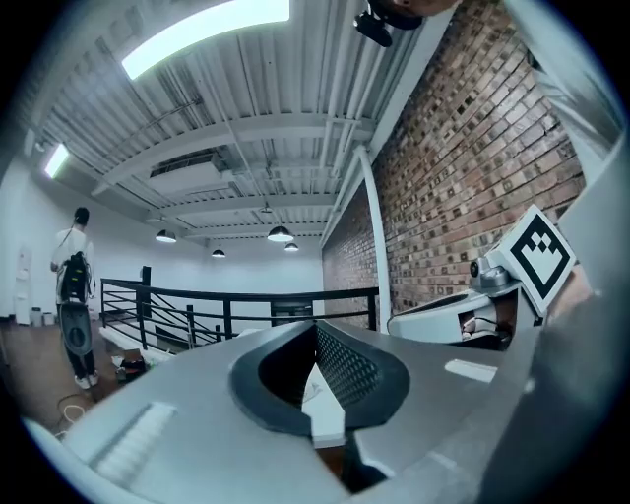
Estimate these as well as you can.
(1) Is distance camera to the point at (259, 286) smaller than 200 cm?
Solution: no
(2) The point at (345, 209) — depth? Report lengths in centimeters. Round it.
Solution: 288 cm
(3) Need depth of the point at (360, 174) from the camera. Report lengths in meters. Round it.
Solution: 1.93 m
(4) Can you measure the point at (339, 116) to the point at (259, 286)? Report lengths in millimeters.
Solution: 5145 mm
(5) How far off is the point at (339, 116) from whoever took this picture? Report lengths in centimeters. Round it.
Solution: 145 cm
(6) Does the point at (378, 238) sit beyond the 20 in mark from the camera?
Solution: yes
